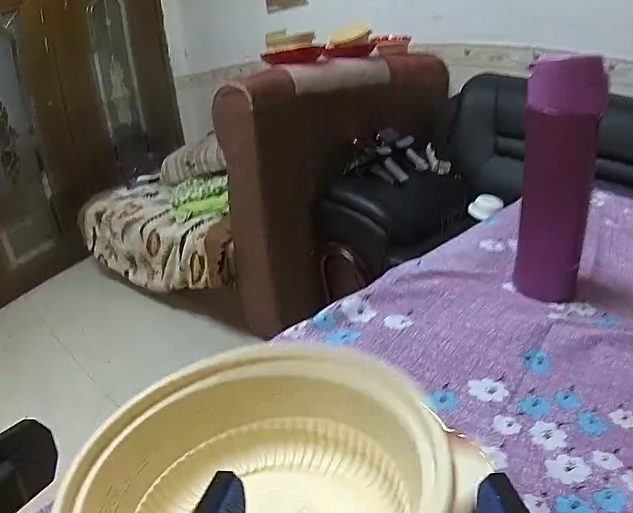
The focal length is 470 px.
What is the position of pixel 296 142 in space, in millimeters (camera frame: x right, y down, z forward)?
(-61, -342, 1357)

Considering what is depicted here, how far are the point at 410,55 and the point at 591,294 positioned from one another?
5.080ft

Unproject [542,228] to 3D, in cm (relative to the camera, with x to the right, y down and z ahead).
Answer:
(19.4, -3.1, 37.1)

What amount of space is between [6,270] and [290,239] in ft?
7.119

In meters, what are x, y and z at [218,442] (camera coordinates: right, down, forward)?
(-0.046, 0.083, 0.195)

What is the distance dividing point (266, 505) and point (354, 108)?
1.440 meters

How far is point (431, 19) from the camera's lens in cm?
180.0

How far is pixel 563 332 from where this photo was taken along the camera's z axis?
32.6 cm

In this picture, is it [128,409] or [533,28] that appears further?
[533,28]

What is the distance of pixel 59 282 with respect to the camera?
8.508ft

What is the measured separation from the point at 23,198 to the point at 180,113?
1316 mm

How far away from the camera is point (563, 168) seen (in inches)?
13.37

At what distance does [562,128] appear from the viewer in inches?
12.78

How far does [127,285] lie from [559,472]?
242.1cm

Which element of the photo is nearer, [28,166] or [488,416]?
[488,416]

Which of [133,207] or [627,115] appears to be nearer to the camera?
[627,115]

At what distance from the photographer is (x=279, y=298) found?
5.003ft

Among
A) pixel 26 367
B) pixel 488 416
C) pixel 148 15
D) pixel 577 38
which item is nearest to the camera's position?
pixel 488 416

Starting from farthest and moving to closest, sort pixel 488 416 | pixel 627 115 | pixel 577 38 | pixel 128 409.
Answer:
pixel 577 38 > pixel 627 115 > pixel 488 416 > pixel 128 409

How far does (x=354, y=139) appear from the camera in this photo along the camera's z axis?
1512 millimetres

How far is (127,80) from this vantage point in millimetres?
2913

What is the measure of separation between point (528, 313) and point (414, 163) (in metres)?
1.241

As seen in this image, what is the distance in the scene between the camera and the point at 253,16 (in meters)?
2.494
